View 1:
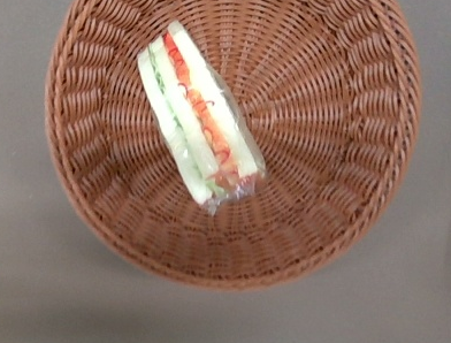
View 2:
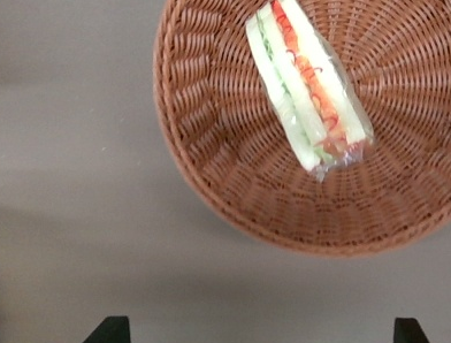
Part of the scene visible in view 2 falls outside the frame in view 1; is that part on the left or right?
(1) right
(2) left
2
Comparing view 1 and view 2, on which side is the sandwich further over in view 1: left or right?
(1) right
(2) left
2
